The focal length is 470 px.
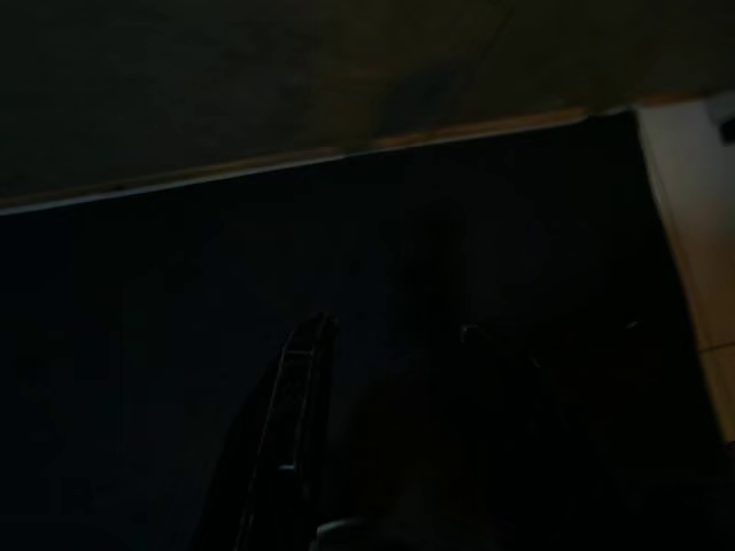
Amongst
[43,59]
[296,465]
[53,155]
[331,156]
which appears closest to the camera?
[296,465]

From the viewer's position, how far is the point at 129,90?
0.398m

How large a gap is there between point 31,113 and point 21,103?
16 millimetres

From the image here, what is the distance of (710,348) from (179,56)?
33.22 inches

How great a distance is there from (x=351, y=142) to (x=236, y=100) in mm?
214

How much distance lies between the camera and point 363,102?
527mm

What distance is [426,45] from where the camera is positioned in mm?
441

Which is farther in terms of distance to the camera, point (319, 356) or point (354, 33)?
point (354, 33)

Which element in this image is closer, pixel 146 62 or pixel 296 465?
pixel 296 465

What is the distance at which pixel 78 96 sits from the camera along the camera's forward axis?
1.281 ft

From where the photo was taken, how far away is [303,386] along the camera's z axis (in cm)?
8.0

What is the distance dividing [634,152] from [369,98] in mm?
521

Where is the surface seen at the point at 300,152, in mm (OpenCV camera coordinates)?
(-96, -160, 632)

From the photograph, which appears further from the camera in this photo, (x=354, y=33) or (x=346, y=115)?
(x=346, y=115)

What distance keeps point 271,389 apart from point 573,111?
79.5 centimetres

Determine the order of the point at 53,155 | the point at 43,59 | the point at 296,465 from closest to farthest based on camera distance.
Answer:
the point at 296,465
the point at 43,59
the point at 53,155

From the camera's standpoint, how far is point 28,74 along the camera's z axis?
1.148ft

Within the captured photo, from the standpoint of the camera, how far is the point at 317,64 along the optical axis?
0.428 metres

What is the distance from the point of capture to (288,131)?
1.832ft

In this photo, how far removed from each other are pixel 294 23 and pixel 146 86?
14.1cm

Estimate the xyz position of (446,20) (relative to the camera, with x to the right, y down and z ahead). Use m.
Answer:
(0.065, -0.219, 0.406)

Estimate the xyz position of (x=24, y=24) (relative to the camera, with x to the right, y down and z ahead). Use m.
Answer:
(-0.227, -0.161, 0.305)

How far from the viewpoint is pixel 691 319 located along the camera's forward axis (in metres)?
0.749
